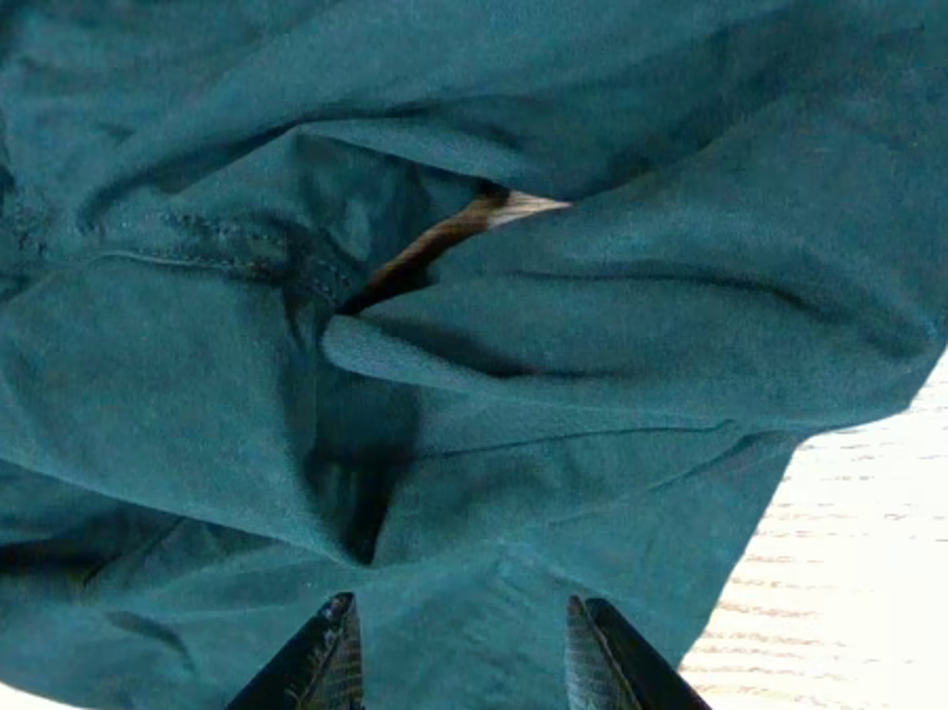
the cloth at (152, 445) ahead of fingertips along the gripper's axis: 4 inches
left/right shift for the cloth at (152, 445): Left 4 inches
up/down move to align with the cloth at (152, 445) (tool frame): Down 1 inch
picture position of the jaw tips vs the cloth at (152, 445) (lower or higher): Lower
